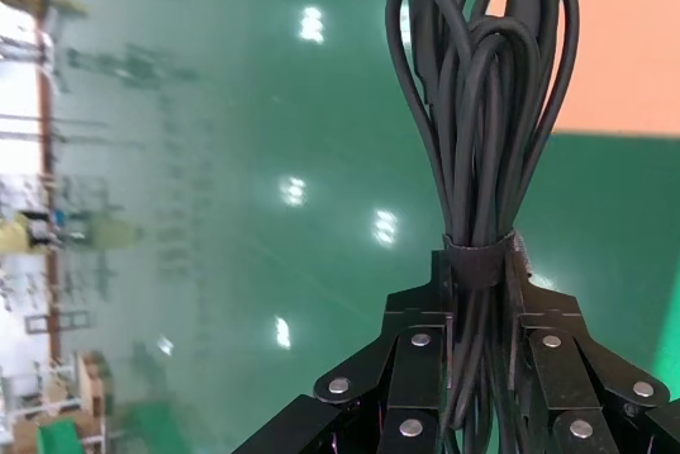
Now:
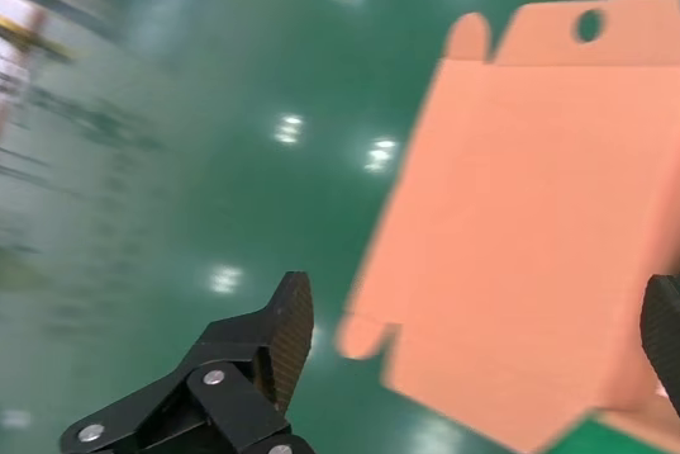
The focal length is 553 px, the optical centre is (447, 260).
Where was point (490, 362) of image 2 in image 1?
[641, 66]
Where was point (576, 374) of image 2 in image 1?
out of view
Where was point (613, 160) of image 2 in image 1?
out of view
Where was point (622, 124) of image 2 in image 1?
out of view
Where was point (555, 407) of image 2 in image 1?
out of view
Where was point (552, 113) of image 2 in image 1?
out of view
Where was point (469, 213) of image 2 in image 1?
out of view
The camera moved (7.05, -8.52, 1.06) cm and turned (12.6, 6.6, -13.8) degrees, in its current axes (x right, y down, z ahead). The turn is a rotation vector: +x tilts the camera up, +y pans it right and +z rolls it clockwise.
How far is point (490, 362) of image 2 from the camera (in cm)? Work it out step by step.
Match in image 1: (641, 66)
Lens distortion: small
Without the rotation = (641, 66) rotated by (-12.6, -6.6, 13.8) degrees = (589, 238)
Shift in y = 238 − 362 = -124 px
Pixels from centre = 238 − 260 = -22 px
Depth = (focal length × move down − pixels from centre × move ahead) ÷ shift = (553 × (-8.52) − (-22) × 1.06) ÷ (-124) = (-4711.56 − (-23.32)) ÷ (-124) = -4688.24 ÷ (-124) = 37.8 cm
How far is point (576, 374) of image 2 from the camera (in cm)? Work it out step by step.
Match in image 1: out of view, so can't triangulate
Depth by eye ≈ 33.6 cm
